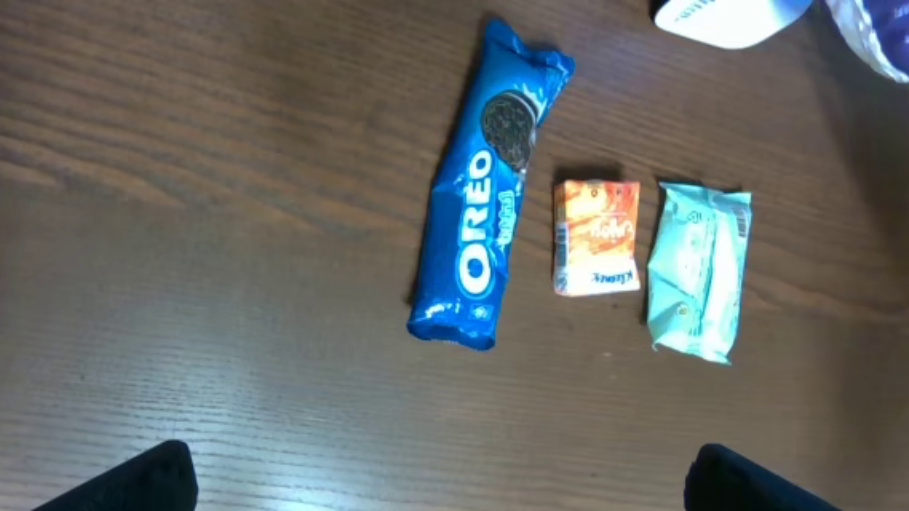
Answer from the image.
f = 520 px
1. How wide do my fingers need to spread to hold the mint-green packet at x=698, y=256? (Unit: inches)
roughly 2.5in
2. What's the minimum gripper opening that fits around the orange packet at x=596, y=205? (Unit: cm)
roughly 5.1cm
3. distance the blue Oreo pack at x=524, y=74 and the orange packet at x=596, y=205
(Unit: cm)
roughly 9.2cm
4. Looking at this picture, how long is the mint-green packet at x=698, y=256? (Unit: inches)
roughly 4.6in
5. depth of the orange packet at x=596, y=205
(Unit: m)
roughly 0.330m
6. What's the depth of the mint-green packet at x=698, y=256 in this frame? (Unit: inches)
roughly 14.1in
